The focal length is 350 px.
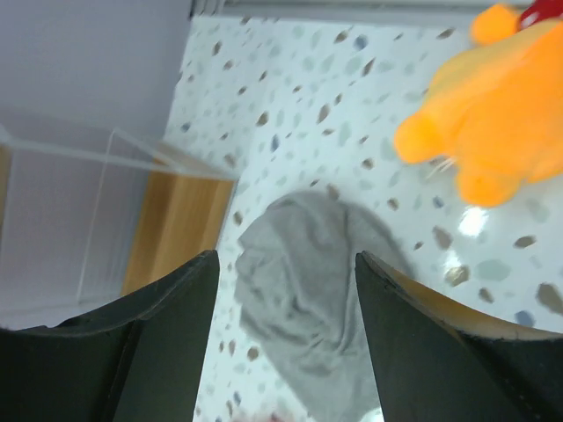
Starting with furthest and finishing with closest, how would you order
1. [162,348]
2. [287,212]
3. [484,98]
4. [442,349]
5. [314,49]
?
1. [314,49]
2. [287,212]
3. [484,98]
4. [162,348]
5. [442,349]

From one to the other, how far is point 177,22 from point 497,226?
0.538m

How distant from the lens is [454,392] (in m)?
0.063

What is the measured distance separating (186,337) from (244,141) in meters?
0.376

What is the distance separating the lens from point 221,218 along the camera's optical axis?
468 millimetres

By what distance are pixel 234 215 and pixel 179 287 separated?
0.364 meters

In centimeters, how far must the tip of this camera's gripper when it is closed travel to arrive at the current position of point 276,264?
18.7

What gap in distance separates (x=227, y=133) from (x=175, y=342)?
41.1 centimetres

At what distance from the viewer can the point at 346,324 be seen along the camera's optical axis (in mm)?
318

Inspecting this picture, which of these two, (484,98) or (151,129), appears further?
(151,129)

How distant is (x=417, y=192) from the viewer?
1.050ft

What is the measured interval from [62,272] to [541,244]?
620 millimetres

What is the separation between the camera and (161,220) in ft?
1.780

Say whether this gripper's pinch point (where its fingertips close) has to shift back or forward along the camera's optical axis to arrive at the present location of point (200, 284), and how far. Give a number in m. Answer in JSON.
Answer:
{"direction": "back", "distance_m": 0.028}

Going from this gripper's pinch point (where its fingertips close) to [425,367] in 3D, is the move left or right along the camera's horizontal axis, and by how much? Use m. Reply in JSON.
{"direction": "right", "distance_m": 0.031}

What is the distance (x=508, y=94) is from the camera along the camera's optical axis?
20.6 centimetres

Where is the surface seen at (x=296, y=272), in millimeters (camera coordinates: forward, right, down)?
(307, 7, 50)

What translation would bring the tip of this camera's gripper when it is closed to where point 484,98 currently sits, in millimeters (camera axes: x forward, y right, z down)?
(64, 123, -92)

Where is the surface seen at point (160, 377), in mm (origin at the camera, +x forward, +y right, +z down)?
(86, -32, 40)

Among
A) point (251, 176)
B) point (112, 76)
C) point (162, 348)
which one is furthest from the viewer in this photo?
point (112, 76)

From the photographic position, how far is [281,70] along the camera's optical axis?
16.56 inches

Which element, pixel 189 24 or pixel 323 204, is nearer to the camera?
pixel 323 204

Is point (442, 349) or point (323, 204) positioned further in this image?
point (323, 204)

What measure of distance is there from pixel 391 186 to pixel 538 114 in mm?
144

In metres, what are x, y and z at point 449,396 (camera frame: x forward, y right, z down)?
(0.065, 0.030, 0.034)

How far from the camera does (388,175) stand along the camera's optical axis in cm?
33.7

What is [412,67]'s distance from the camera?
12.80 inches
